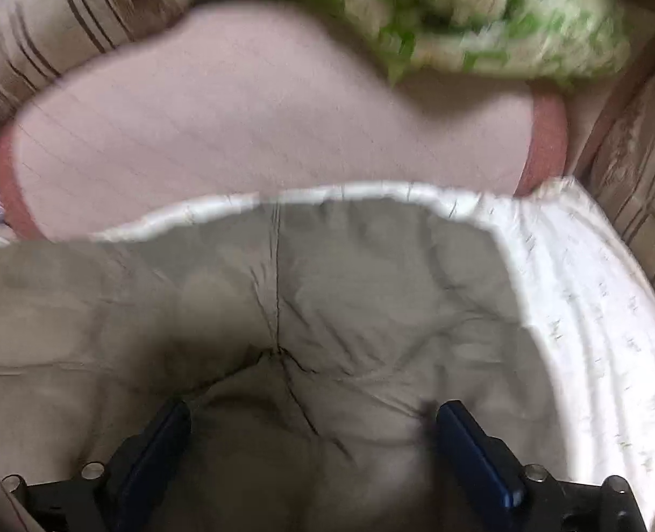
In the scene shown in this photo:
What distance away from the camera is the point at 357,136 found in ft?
1.02

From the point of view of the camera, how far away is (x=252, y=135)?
30.2 centimetres

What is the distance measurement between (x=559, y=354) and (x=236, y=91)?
36.8cm

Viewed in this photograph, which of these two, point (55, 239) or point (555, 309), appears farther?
point (55, 239)

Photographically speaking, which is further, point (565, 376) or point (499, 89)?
point (499, 89)

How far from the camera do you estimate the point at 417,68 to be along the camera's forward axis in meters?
0.27

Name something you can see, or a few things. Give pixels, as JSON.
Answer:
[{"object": "white sheet", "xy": [605, 326]}]

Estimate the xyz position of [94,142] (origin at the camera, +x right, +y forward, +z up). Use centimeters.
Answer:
(-24.8, 27.7, 14.5)

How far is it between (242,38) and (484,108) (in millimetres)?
260

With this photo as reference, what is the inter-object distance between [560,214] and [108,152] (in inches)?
20.59

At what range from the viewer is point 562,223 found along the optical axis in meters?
0.32

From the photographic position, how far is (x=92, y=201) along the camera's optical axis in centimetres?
31.0

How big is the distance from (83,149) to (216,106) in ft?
0.53

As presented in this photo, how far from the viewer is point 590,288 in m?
0.25

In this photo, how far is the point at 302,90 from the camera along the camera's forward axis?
0.29m

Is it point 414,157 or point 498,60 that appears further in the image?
point 414,157

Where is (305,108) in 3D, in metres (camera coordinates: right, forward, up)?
(-0.020, 0.294, 0.153)

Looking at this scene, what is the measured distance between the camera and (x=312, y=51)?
27.9 centimetres
